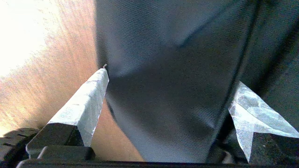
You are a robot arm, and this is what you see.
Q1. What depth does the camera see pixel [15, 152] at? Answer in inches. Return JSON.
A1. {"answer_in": 11}

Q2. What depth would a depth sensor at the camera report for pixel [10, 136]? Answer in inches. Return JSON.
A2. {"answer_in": 12}

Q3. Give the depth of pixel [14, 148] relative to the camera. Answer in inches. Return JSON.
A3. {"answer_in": 11}

